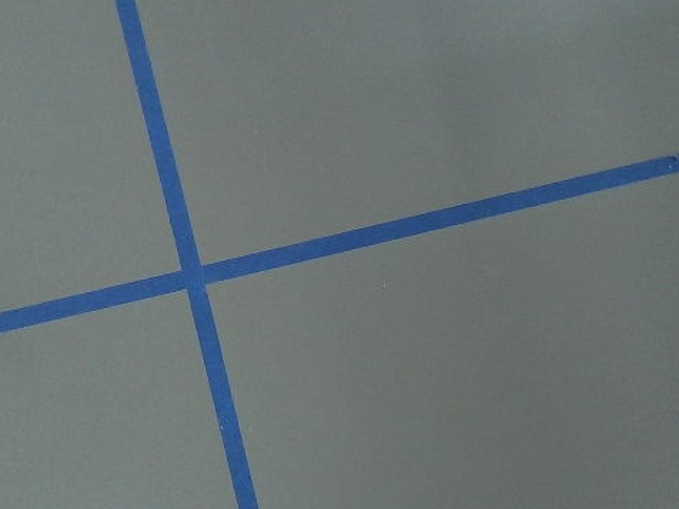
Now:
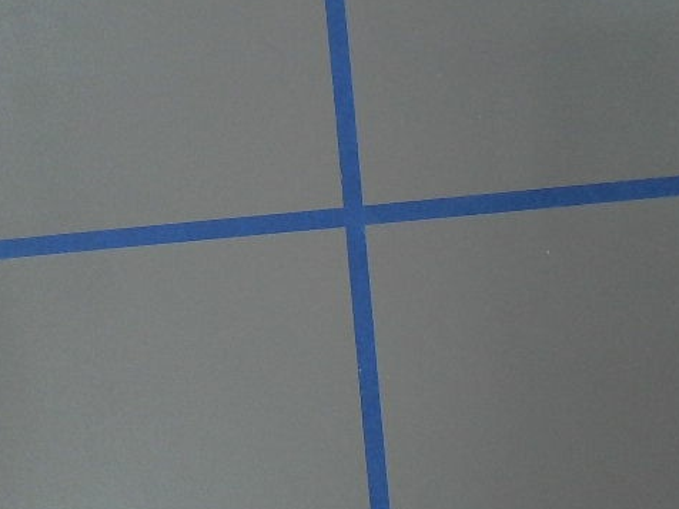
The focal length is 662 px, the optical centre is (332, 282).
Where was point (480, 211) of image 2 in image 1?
[314, 256]
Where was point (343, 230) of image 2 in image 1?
[184, 292]
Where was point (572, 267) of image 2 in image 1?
[408, 296]
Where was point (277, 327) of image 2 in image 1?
[132, 398]
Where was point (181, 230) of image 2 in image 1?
[20, 316]
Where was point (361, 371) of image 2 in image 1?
[223, 428]
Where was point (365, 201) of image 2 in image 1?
[203, 261]
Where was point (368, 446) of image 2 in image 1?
[240, 501]
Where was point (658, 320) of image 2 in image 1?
[493, 333]
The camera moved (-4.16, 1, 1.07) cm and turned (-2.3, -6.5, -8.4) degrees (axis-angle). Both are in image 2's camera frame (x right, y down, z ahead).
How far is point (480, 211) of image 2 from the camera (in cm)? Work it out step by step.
Same point in image 1: (314, 256)
Lens distortion: small
With the camera's turn undone = (314, 256) rotated by (2.3, 6.5, 8.4) degrees = (395, 232)
Parallax in x = 395 - 480 = -85 px
Pixels from centre = 395 - 332 = 63 px
Depth = (focal length * move right - pixels from centre * move ahead) / parallax = (662 * (-4.16) - 63 * 1.07) / (-85) = (-2753.92 - 67.41) / (-85) = -2821.33 / (-85) = 33.2 cm
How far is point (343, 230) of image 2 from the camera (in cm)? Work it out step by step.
Same point in image 1: (184, 292)
Lens distortion: small
With the camera's turn undone = (184, 292) rotated by (2.3, 6.5, 8.4) degrees = (263, 250)
Parallax in x = 263 - 343 = -80 px
Pixels from centre = 263 - 332 = -69 px
Depth = (focal length * move right - pixels from centre * move ahead) / parallax = (662 * (-4.16) - (-69) * 1.07) / (-80) = (-2753.92 - (-73.83)) / (-80) = -2680.09 / (-80) = 33.5 cm
